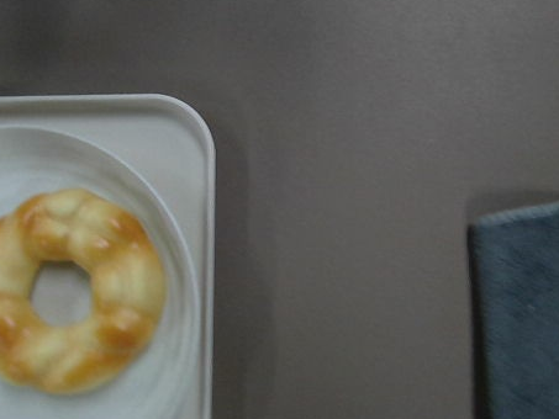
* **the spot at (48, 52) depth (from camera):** 31.5 cm.
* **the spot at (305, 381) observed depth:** 29.6 cm.
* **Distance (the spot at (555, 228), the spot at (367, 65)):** 12.5 cm.
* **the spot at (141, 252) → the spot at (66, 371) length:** 6.8 cm.
